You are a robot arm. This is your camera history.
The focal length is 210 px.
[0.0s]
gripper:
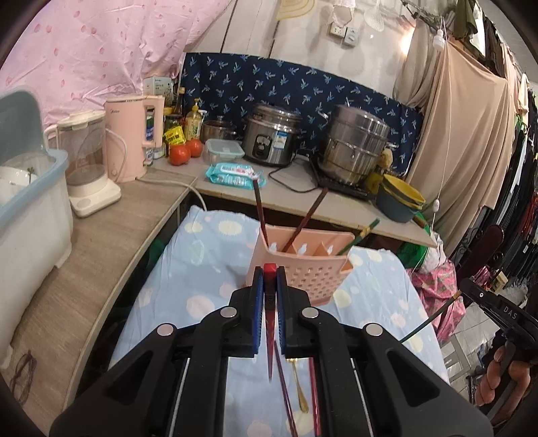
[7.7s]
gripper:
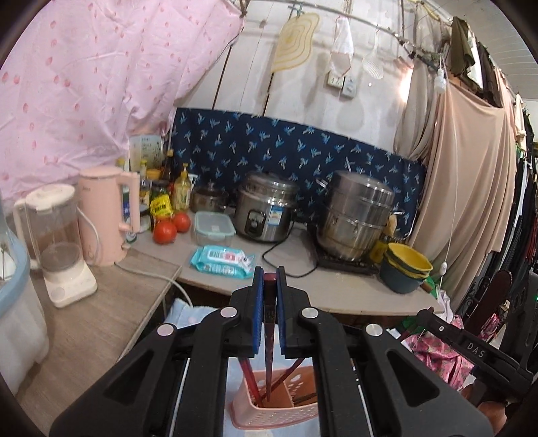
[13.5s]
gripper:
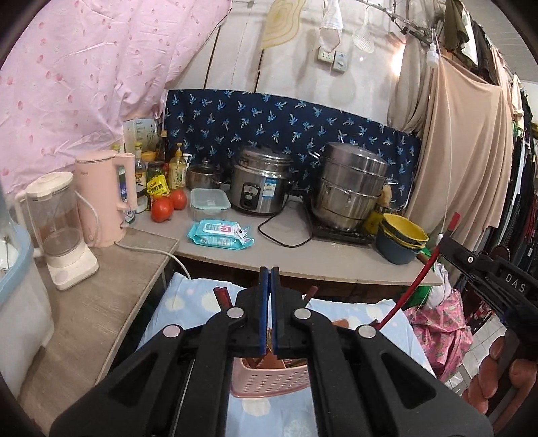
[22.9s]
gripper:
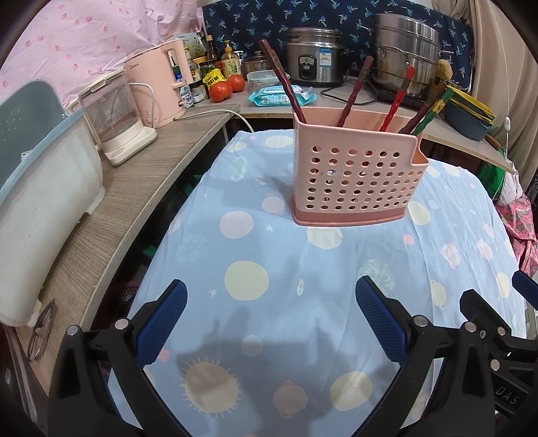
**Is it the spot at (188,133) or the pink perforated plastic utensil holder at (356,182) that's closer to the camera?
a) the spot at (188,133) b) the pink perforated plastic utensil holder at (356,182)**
b)

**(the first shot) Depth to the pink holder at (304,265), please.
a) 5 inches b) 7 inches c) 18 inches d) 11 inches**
d)

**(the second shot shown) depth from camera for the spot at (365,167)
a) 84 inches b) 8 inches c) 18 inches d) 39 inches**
d)

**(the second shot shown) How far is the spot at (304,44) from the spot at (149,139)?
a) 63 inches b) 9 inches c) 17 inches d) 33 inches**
d)

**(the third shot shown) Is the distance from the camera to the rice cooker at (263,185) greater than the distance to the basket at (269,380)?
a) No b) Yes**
b)

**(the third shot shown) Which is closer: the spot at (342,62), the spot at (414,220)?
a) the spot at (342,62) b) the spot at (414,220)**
a)

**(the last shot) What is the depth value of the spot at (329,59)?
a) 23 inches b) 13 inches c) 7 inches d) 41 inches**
a)

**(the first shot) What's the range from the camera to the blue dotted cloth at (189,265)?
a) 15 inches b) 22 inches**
a)

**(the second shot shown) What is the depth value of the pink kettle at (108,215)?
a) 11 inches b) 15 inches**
b)

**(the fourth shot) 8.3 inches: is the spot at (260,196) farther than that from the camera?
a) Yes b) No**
a)

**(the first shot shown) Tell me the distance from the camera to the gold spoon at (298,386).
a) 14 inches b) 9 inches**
b)

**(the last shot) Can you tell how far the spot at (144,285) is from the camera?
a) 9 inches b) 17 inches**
a)

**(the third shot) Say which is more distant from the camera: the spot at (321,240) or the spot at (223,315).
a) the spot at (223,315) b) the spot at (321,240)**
b)

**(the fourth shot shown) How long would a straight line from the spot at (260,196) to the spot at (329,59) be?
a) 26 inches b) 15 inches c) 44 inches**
a)

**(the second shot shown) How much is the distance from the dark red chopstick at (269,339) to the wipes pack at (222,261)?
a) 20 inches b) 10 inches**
a)

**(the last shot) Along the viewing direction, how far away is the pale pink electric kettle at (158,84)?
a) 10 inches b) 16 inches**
b)

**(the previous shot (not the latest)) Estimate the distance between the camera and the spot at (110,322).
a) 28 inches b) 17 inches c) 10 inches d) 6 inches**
c)

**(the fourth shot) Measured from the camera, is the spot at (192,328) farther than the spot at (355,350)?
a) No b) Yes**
b)

